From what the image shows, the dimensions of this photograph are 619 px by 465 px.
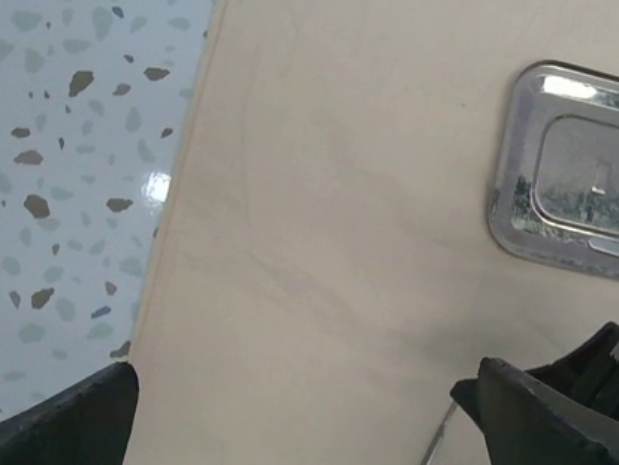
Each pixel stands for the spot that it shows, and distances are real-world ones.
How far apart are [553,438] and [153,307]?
394 millimetres

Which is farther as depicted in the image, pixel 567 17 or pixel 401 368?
pixel 567 17

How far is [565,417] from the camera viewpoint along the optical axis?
97 mm

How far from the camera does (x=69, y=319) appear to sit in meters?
0.453

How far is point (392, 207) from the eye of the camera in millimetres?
467

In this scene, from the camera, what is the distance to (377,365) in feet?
1.495

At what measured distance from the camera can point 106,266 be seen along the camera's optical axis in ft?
1.501

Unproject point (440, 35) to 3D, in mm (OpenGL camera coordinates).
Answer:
(107, 161, -482)

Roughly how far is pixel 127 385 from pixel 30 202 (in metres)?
0.367

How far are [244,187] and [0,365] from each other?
230mm

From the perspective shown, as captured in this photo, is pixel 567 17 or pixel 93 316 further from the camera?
pixel 567 17

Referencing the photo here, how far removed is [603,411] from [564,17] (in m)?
0.347

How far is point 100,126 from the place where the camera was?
46.8 centimetres

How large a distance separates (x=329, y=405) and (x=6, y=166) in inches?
12.25

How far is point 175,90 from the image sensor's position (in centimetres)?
47.2

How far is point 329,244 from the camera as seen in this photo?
46.3 centimetres

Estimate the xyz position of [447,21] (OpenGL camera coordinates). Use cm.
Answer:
(11.4, 17.2, -48.3)

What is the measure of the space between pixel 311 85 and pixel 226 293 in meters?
0.178

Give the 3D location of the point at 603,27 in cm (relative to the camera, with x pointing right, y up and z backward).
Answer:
(24.8, 17.3, -48.8)

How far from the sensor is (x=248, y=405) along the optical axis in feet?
1.474
